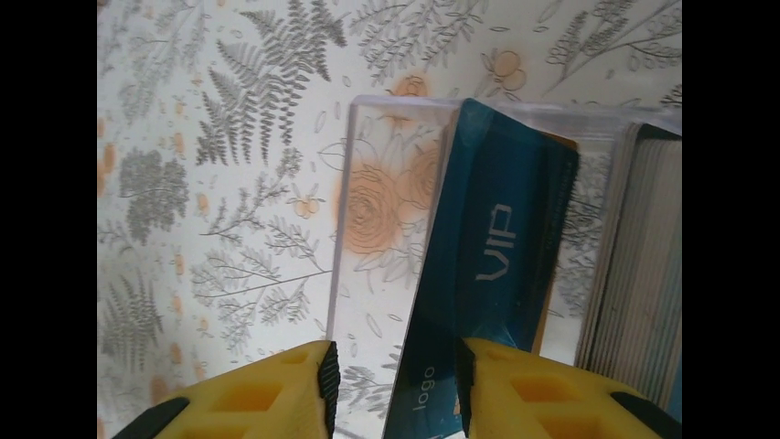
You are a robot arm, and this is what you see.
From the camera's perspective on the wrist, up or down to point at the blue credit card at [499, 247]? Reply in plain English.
Head up to aim at the blue credit card at [499, 247].
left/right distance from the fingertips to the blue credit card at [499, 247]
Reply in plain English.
Something like 2.8 cm right.
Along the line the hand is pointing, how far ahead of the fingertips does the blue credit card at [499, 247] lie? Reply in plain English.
Approximately 1.5 cm.
